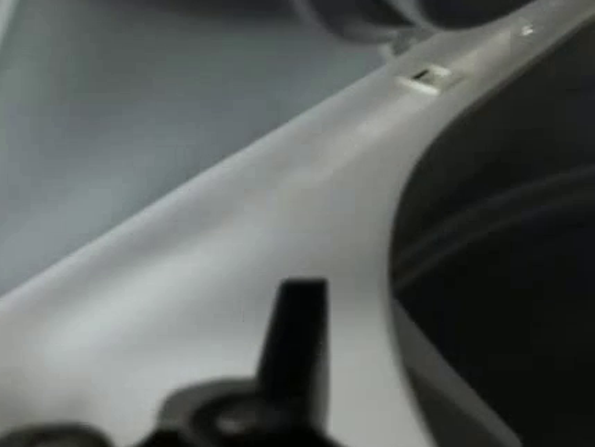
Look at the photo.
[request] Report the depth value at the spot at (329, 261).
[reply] Estimated at 11.3 inches.
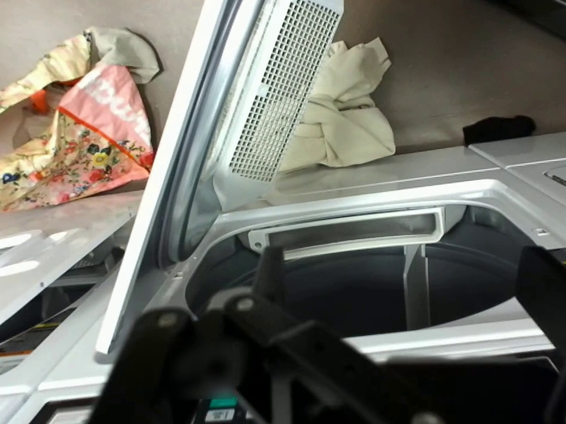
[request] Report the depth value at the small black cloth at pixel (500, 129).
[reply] Estimated at 44.5 inches.
